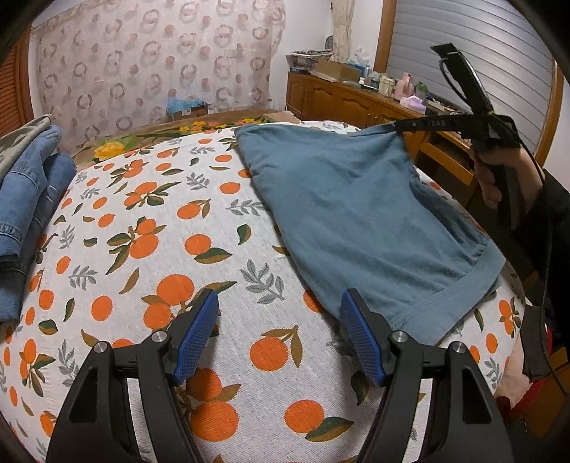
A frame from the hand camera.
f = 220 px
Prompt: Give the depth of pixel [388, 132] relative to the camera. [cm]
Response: Roughly 25.0 centimeters from the viewpoint.

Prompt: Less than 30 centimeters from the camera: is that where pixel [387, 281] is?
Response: yep

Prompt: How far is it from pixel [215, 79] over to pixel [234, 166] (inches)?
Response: Approximately 70.6 inches.

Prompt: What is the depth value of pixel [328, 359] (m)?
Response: About 0.112 meters from the camera.

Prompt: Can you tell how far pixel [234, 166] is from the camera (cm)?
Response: 23.9 centimeters.

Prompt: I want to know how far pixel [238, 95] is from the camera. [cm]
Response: Looks like 163.0 centimeters.

